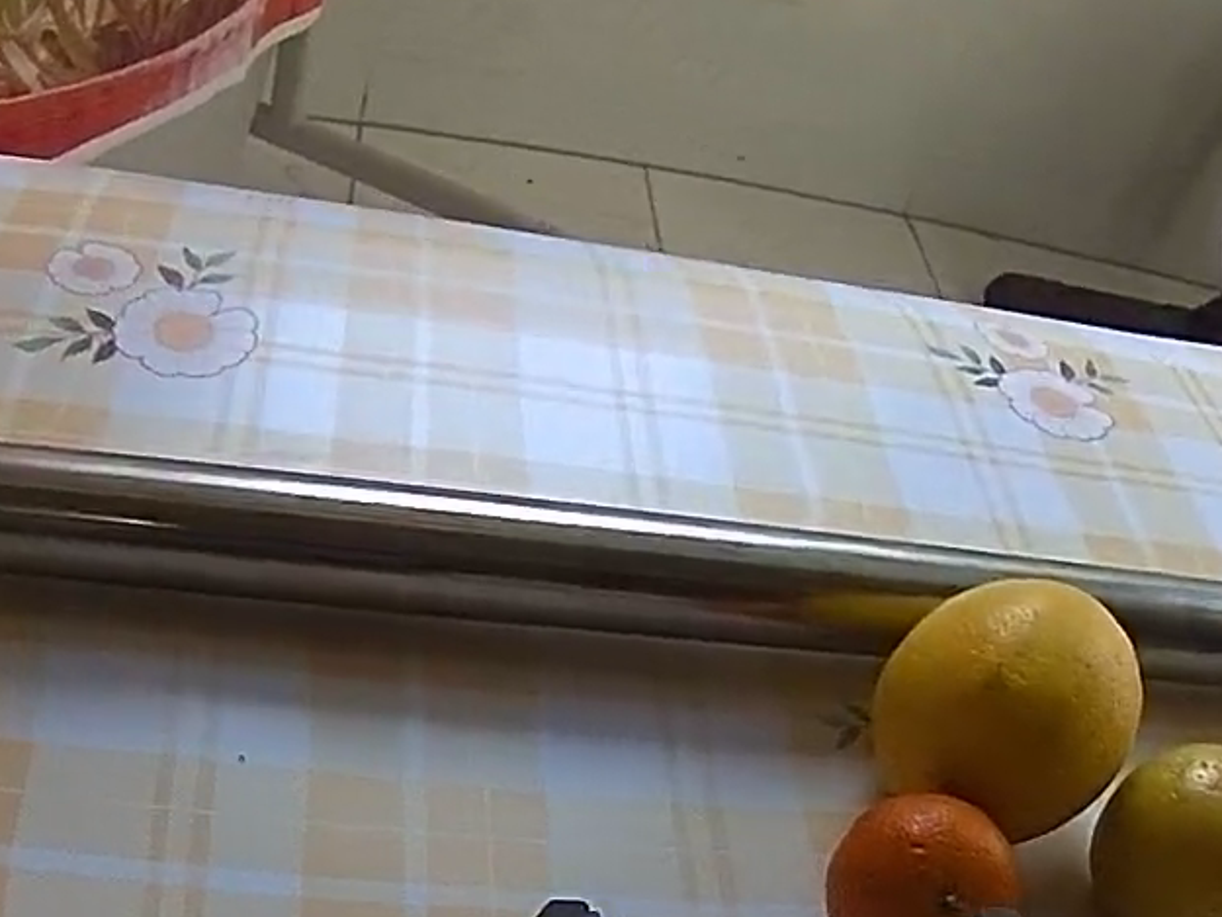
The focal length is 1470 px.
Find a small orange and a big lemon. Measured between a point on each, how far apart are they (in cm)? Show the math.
Small orange: at (923, 863), depth ≈ 27.3 cm
Big lemon: at (1011, 695), depth ≈ 29.1 cm
Gap in the image plane ≈ 3.6 cm
Depth gap = 29.1 - 27.3 = 1.8 cm
Total distance = sqrt(gap in the image plane^2 + depth gap^2) = sqrt(3.6^2 + 1.8^2) = 4.0 cm
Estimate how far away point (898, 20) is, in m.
1.40
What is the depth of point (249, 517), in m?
0.29
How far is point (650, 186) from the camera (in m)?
1.45
